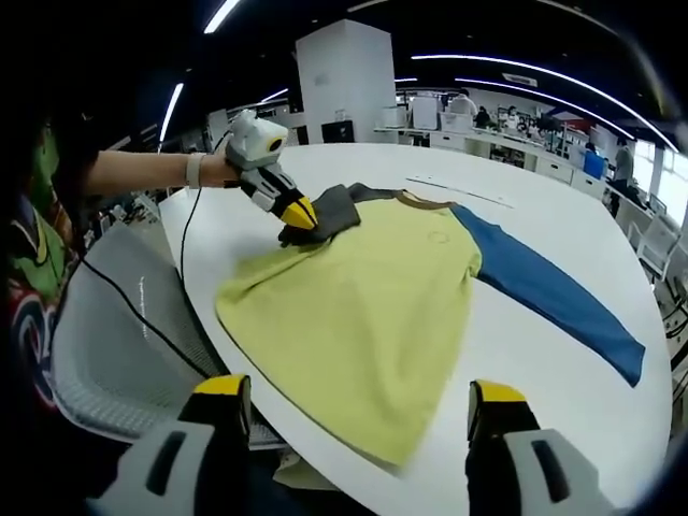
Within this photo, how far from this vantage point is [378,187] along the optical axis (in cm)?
52.6

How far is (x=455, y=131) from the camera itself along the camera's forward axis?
6.085 feet

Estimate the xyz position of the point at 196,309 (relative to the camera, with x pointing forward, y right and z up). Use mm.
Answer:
(259, -226, -47)

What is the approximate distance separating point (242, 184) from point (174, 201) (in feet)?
3.54

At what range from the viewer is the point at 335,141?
247.1 cm

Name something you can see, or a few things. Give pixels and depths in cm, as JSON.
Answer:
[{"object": "dark sleeve", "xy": [335, 208], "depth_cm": 40.4}]

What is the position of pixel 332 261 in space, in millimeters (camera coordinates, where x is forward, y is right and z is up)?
(301, -32, 18)

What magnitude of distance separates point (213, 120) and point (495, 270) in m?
6.58

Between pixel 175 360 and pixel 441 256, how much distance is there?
324 millimetres

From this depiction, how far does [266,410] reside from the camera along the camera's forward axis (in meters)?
0.16

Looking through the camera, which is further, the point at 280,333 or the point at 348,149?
the point at 348,149

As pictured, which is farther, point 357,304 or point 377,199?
point 377,199

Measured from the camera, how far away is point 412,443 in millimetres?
126

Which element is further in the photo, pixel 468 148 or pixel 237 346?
pixel 468 148

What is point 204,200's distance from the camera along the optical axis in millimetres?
710

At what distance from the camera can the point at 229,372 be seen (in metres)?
0.19

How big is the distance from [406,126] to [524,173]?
2.04m

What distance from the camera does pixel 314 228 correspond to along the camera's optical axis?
0.33 metres
